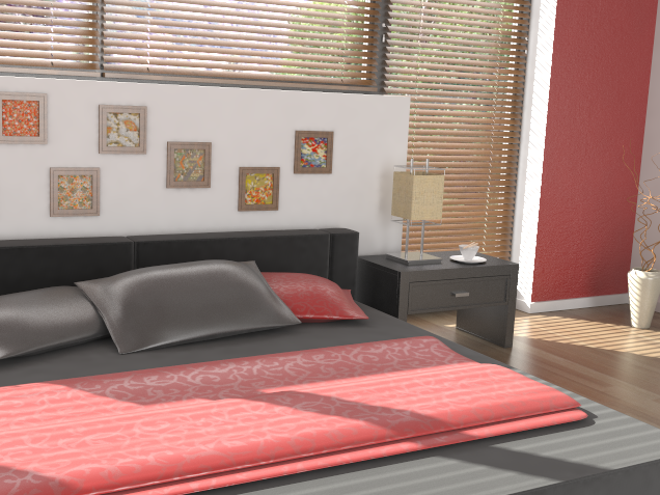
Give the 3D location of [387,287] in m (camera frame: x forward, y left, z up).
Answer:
(4.24, -0.27, -0.19)

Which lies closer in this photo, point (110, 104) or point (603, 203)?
point (110, 104)

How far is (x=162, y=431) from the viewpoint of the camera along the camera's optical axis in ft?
7.50

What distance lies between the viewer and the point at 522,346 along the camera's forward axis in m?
4.58

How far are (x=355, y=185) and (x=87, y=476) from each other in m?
2.66

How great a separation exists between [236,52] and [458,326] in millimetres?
1814

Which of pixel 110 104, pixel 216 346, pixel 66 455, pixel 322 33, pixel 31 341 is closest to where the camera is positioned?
pixel 66 455

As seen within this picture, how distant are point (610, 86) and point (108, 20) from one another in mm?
2910

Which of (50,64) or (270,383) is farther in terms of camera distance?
(50,64)

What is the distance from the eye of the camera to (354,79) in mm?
4698

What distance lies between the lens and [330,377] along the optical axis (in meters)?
2.85

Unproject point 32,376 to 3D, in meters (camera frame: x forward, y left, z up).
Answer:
(2.82, 0.90, -0.39)

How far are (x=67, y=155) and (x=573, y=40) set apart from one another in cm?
289

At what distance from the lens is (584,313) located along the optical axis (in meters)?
5.35

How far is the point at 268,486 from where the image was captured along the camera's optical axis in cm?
211

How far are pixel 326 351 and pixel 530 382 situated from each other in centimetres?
68

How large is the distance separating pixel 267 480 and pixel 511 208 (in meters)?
3.50

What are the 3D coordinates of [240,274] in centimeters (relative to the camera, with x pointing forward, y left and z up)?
(347, 34, -10)

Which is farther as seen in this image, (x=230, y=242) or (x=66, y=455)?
(x=230, y=242)

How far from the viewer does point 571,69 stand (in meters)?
5.16

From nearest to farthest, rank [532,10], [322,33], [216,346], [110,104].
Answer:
[216,346] → [110,104] → [322,33] → [532,10]

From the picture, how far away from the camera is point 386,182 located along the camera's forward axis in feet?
14.9
